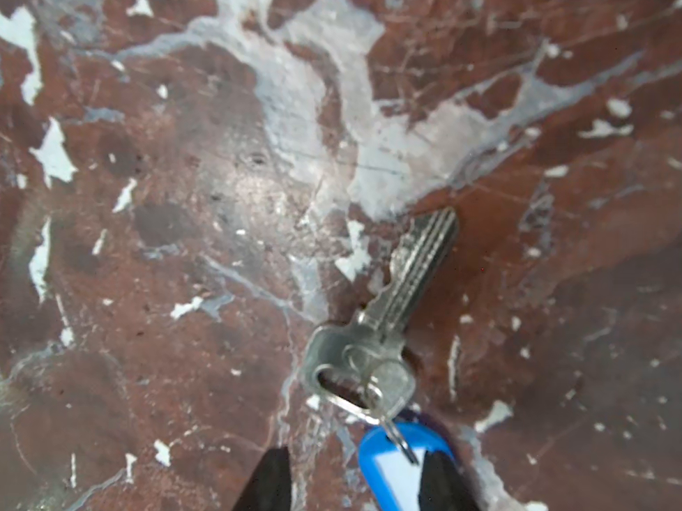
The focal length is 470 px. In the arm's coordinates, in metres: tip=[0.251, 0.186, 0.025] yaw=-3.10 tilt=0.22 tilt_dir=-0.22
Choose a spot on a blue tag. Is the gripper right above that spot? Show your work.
Blue tag: at (392, 473)
Going straight down, the gripper lands at: (358, 407)
Offset right in the picture ≈ 0.008 m
Offset up in the picture ≈ -0.016 m
Picture right, in the arm's axes = (cos(yaw), sin(yaw)) = (cos(-3.10), sin(-3.10)) = (-0.999, -0.042)
Picture up, in the arm's axes = (-sin(yaw), cos(yaw)) = (0.042, -0.999)
Move = offset right × picture right + offset up × picture up = 0.008 × (-0.999, -0.042) + (-0.016) × (0.042, -0.999) = (-0.009, 0.016) m
Goal = tip + move = (0.251, 0.186) + (-0.009, 0.016) = (0.242, 0.202) m
Distance to move = √((-0.009)² + 0.016²) = 0.018 m
Lined up (within 0.02 m)? 0.018 < 0.02, so yes
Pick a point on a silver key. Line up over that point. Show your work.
Silver key: at (383, 313)
Going straight down, the gripper lands at: (358, 407)
Offset right in the picture ≈ 0.004 m
Offset up in the picture ≈ 0.025 m
Picture right, in the arm's axes = (cos(yaw), sin(yaw)) = (cos(-3.10), sin(-3.10)) = (-0.999, -0.042)
Picture up, in the arm's axes = (-sin(yaw), cos(yaw)) = (0.042, -0.999)
Move = offset right × picture right + offset up × picture up = 0.004 × (-0.999, -0.042) + 0.025 × (0.042, -0.999) = (-0.003, -0.025) m
Goal = tip + move = (0.251, 0.186) + (-0.003, -0.025) = (0.248, 0.161) m
Distance to move = √((-0.003)² + (-0.025)²) = 0.025 m
Lined up before the move (within 0.02 m)? 0.025 ≥ 0.02, so no
